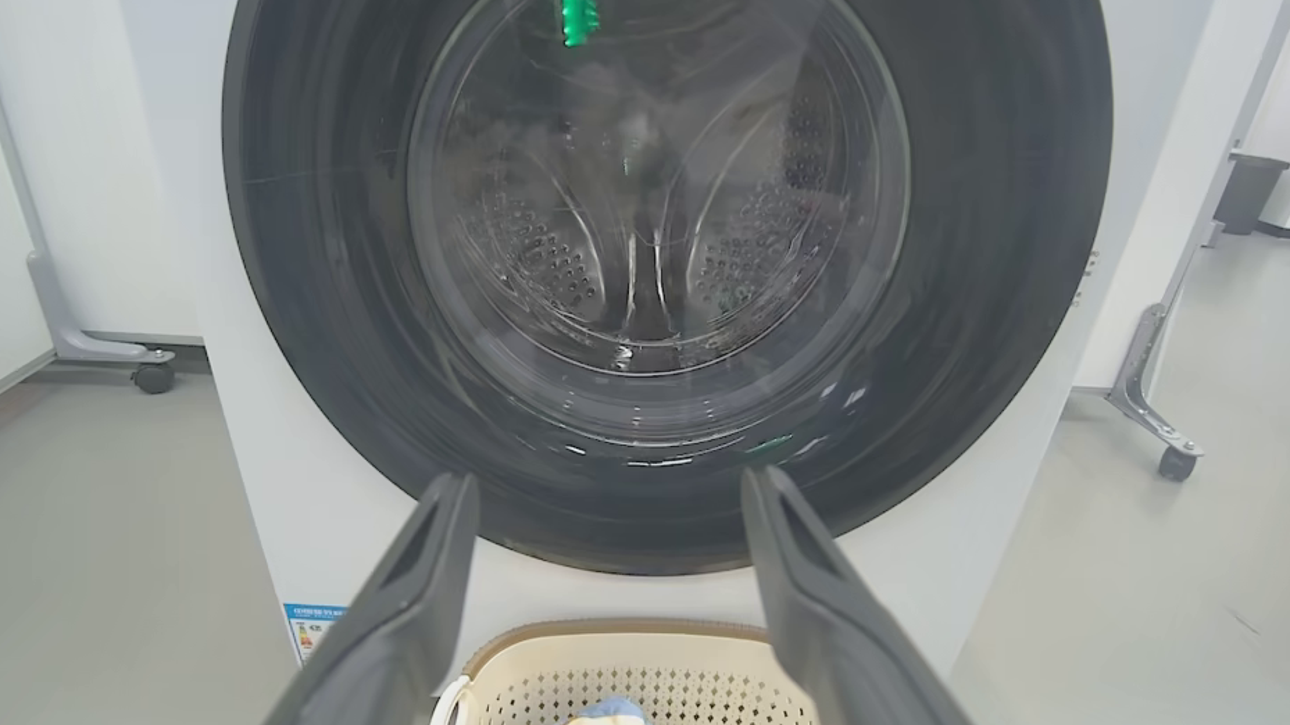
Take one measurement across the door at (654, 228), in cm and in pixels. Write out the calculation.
True size ≈ 47.4 cm
Endpoints: (235, 228), (1096, 228)
Size in pixels = 1096 - 235 = 861 px
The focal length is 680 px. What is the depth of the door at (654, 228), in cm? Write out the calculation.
Distance = focal length * true size / size in pixels = 680 * 47.4 / 861 = 37.4 cm
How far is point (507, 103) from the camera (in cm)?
39.7
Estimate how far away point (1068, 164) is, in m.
0.343
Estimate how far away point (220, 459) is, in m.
0.970
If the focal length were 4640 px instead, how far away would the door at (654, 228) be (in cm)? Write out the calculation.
Distance = focal length * true size / size in pixels = 4640 * 47.4 / 861 = 255.4 cm
